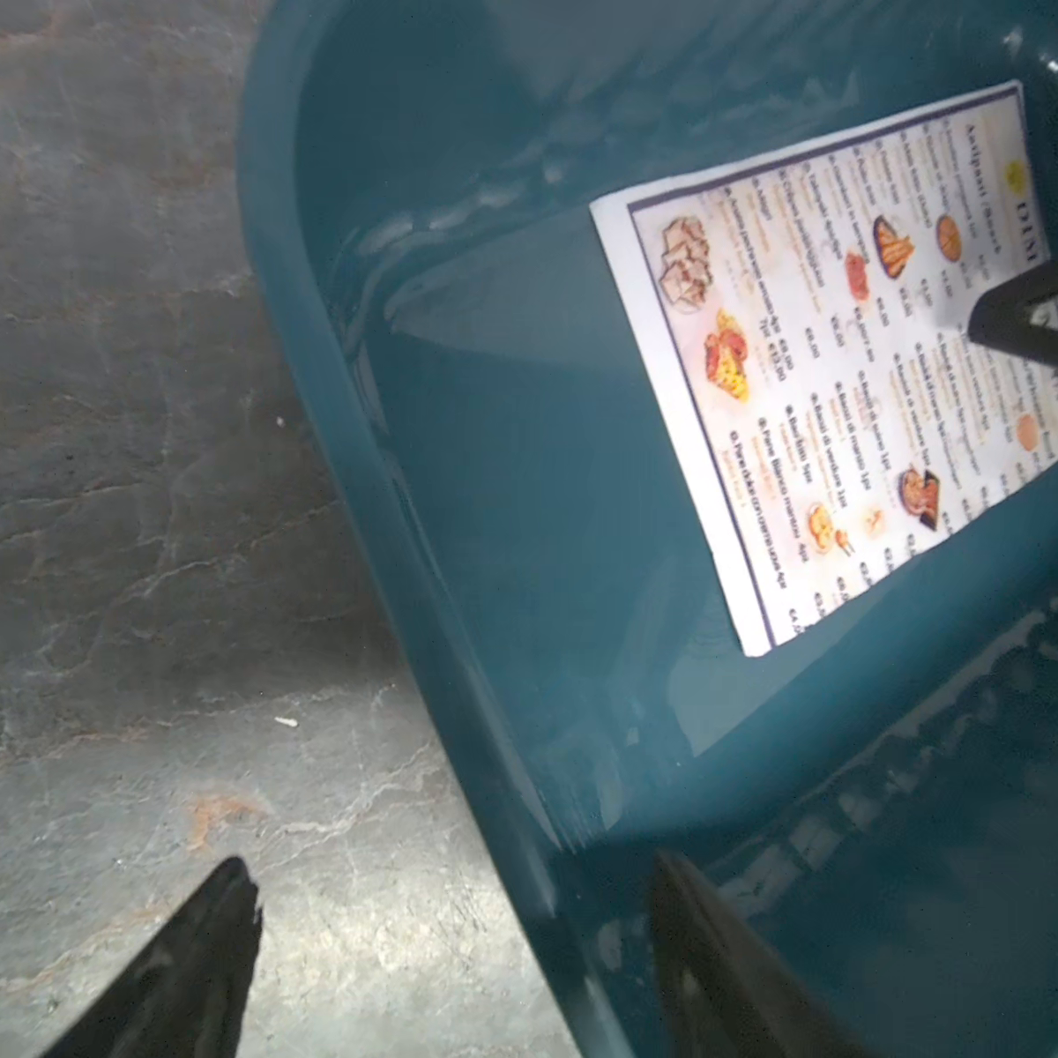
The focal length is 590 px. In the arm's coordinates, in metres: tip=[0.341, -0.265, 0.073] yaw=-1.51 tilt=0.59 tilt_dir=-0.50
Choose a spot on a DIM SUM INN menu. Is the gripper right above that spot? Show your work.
DIM SUM INN menu: at (804, 266)
Going straight down, the gripper lands at: (367, 746)
Offset right in the image ≈ 0.144 m
Offset up in the image ≈ 0.137 m
Image right, in the arm's axes = (cos(yaw), sin(yaw)) = (cos(-1.51), sin(-1.51)) = (0.061, -0.998)
Image up, in the arm's axes = (-sin(yaw), cos(yaw)) = (0.998, 0.061)
Move = offset right × image right + offset up × image up = 0.144 × (0.061, -0.998) + 0.137 × (0.998, 0.061) = (0.146, -0.135) m
New position = tip + move = (0.341, -0.265) + (0.146, -0.135) = (0.487, -0.400) m
Distance to move = √(0.146² + (-0.135)²) = 0.199 m
Lined up (within 0.02 m)? 0.199 ≥ 0.02, so no
